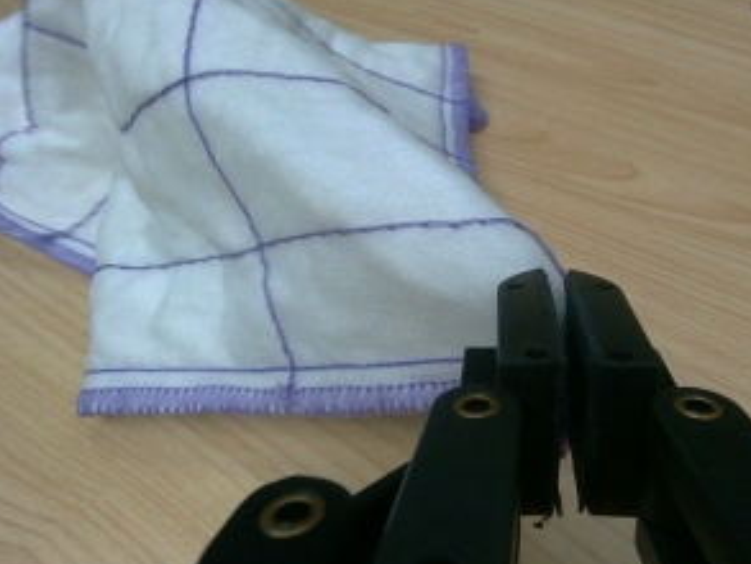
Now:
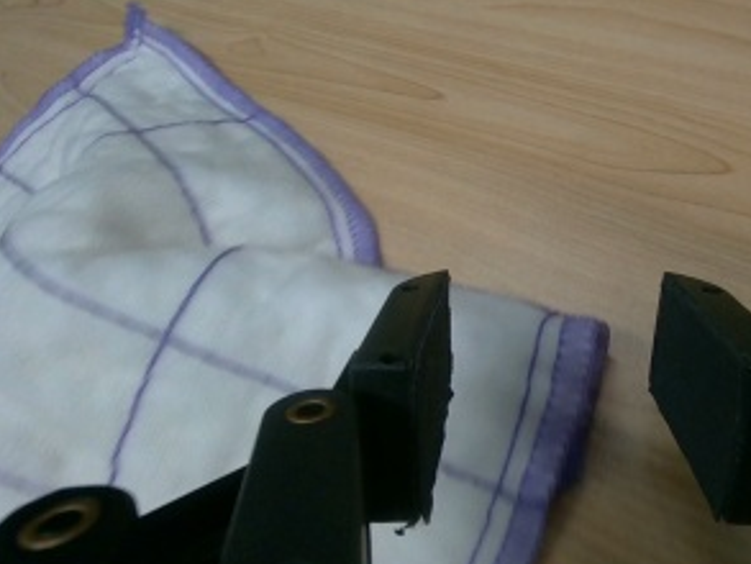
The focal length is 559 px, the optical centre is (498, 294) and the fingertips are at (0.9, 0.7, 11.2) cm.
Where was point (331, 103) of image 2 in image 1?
[398, 26]
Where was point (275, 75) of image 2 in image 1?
[353, 6]
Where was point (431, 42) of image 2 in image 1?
[469, 3]
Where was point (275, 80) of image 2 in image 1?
[354, 9]
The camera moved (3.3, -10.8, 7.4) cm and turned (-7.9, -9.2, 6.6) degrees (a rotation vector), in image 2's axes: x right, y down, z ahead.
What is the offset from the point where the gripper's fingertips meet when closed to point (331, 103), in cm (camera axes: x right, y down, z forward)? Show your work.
Match in image 1: (398, 26)
Lens distortion: small
Without the rotation = (398, 26) rotated by (7.9, 9.2, -6.6) degrees = (448, -60)
Shift in y = -60 - 103 = -163 px
Pixels from centre = -60 - 294 = -354 px
Depth = (focal length * move down - pixels from centre * move ahead) / shift = (559 * (-10.8) - (-354) * 7.4) / (-163) = (-6037.2 - (-2619.6)) / (-163) = -3417.6 / (-163) = 21.0 cm
Right of the camera = (x - centre x) * depth / focal length = (331 - 498) * 21.0 / 559 = -6.3 cm
Down from the camera = (y - centre y) * depth / focal length = (103 - 294) * 21.0 / 559 = -7.2 cm
From the fingertips = (right, down, depth) - fingertips = (-6.3, -7.2, 21.0) - (0.9, 0.7, 11.2) = (-7.2, -7.9, 9.8) cm
Would the fingertips close on that exact spot? no
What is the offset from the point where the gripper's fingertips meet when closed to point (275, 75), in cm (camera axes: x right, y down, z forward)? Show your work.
Match in image 1: (353, 6)
Lens distortion: small
Without the rotation = (353, 6) rotated by (7.9, 9.2, -6.6) degrees = (400, -72)
Shift in y = -72 - 75 = -147 px
Pixels from centre = -72 - 294 = -366 px
Depth = (focal length * move down - pixels from centre * move ahead) / shift = (559 * (-10.8) - (-366) * 7.4) / (-147) = (-6037.2 - (-2708.4)) / (-147) = -3328.8 / (-147) = 22.6 cm
Right of the camera = (x - centre x) * depth / focal length = (275 - 498) * 22.6 / 559 = -9.0 cm
Down from the camera = (y - centre y) * depth / focal length = (75 - 294) * 22.6 / 559 = -8.9 cm
From the fingertips = (right, down, depth) - fingertips = (-9.0, -8.9, 22.6) - (0.9, 0.7, 11.2) = (-9.9, -9.6, 11.4) cm
Would the fingertips close on that exact spot? no
